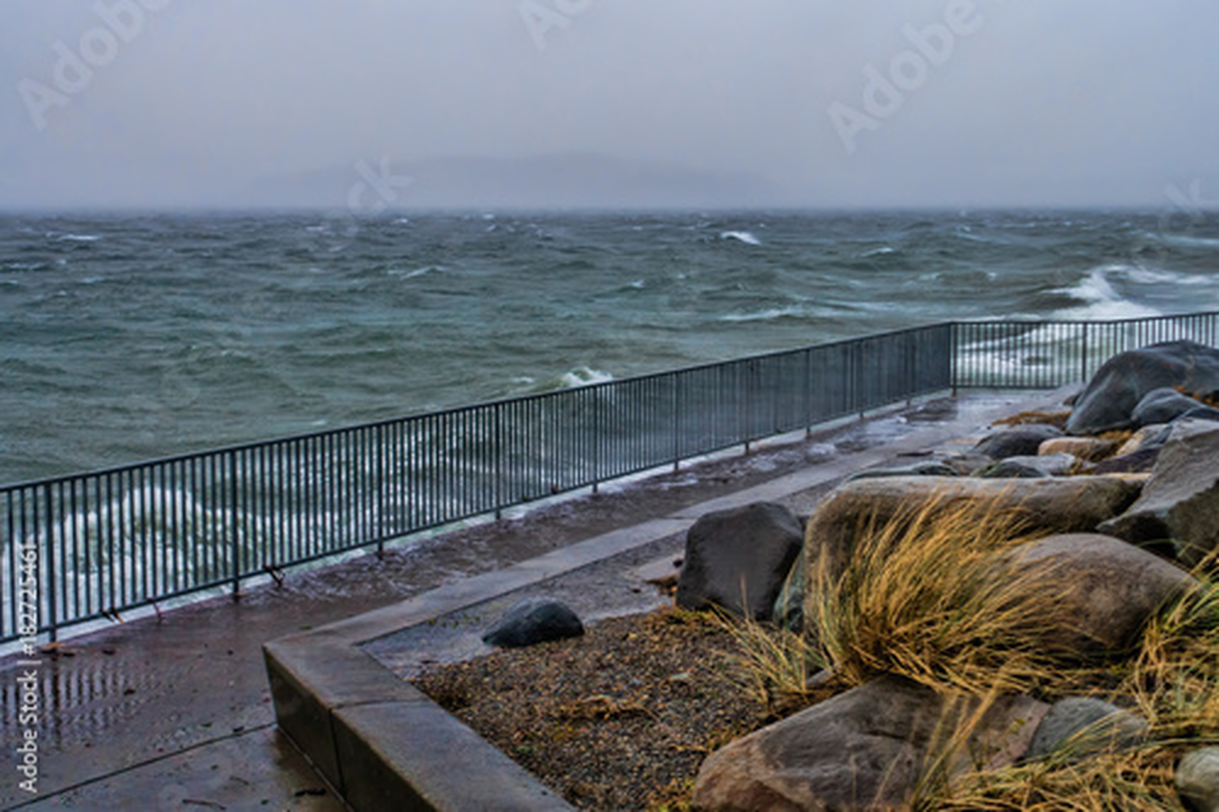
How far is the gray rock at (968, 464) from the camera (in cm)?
935.2
